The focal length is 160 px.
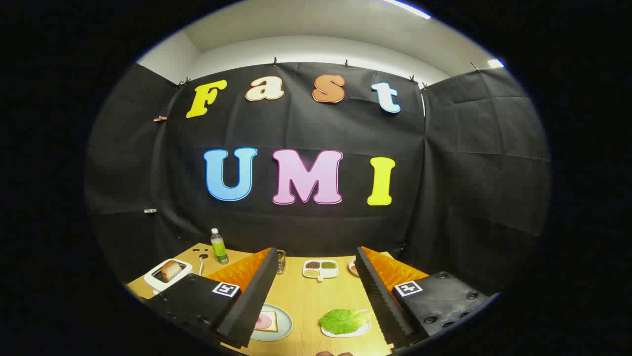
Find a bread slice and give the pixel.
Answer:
[269, 321]

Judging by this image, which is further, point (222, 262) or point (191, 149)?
point (191, 149)

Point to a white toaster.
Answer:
[168, 273]

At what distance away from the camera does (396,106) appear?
2.844 feet

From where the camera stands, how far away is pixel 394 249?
894 mm

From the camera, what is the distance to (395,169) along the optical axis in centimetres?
87.0

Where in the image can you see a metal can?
[280,261]

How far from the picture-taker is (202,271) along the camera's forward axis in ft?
1.617

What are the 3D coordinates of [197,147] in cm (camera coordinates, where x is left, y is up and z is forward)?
(75.7, 26.0, 75.7)

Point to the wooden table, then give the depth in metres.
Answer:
(308, 301), 0.426 metres

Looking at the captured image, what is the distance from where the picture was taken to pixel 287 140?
0.808 metres

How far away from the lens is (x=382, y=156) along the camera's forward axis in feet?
2.824

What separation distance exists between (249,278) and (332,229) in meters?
0.792

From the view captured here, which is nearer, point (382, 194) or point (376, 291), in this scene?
point (376, 291)

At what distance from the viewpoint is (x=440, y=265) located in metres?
0.654

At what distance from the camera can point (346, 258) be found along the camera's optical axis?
30.18 inches

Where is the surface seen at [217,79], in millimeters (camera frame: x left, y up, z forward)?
(761, 880, 743)

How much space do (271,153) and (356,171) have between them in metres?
0.461

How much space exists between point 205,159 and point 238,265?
3.073 ft

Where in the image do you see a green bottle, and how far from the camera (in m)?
(218,246), 0.600 m

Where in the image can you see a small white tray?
(351, 332)

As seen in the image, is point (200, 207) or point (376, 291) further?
point (200, 207)

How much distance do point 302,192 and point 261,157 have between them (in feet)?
0.991
